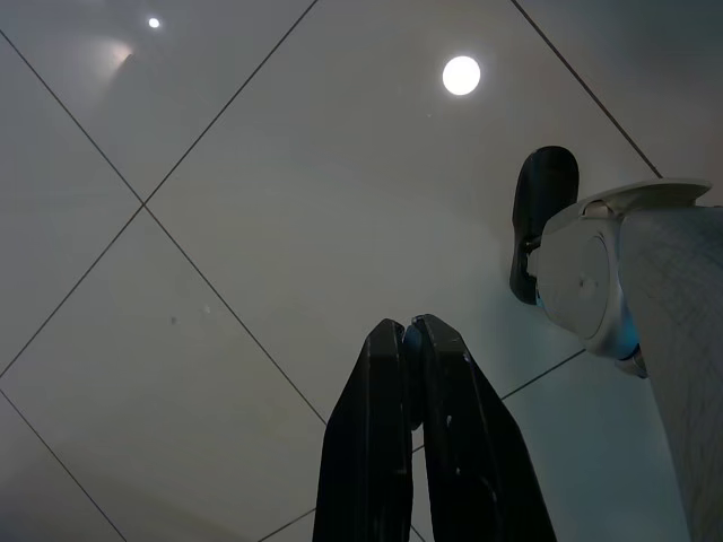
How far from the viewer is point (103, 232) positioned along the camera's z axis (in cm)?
77.8

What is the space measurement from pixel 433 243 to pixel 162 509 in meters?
0.750

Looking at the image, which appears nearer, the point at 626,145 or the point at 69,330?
the point at 626,145

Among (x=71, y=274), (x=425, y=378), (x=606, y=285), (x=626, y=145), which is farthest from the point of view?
(x=71, y=274)

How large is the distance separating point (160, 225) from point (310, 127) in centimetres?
30.2

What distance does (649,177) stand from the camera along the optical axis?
54.5cm

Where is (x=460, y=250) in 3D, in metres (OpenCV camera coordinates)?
(0.127, -0.026, 0.616)

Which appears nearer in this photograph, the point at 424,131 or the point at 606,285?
the point at 606,285

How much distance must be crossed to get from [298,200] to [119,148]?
1.056ft

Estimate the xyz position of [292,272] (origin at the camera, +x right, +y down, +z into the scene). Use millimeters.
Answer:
(-110, 4, 690)

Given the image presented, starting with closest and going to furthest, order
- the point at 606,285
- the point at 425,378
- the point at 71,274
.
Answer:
the point at 425,378
the point at 606,285
the point at 71,274

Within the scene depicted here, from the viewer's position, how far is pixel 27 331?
0.884 metres

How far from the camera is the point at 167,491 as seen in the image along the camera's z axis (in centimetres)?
87.7

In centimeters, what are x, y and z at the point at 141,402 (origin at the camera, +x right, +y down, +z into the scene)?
(-41.5, 24.6, 85.1)

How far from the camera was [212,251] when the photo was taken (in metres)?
0.723

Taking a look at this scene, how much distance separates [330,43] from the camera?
60.9 cm

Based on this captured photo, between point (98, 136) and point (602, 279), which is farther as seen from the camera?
point (98, 136)

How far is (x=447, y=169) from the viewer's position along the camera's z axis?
1.972 ft

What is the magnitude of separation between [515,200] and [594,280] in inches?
14.05

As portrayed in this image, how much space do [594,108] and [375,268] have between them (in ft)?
1.107

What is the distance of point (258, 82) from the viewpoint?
0.644 meters

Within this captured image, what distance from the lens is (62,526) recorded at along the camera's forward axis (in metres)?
0.968

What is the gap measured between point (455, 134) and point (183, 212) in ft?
1.419
